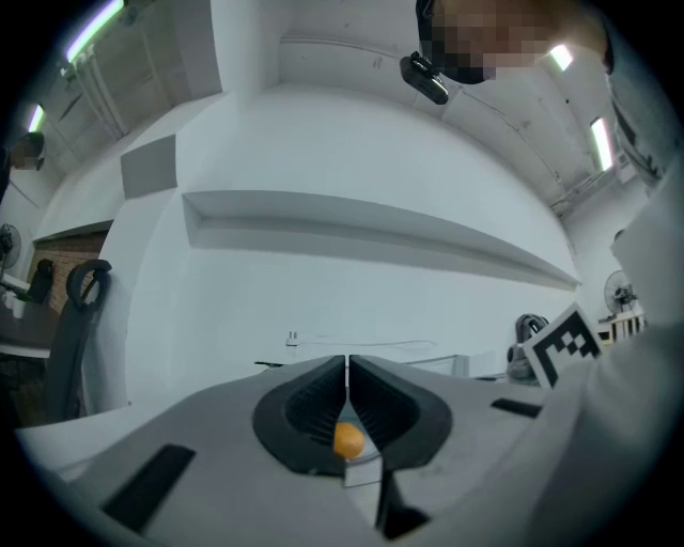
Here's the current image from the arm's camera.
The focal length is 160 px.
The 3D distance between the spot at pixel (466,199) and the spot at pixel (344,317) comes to 30.9 inches.
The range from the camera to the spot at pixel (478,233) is 23.8 inches.
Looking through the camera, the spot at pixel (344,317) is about 21.3 inches away.
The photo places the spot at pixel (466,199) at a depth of 24.7 inches.
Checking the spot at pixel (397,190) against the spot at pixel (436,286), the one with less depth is the spot at pixel (397,190).
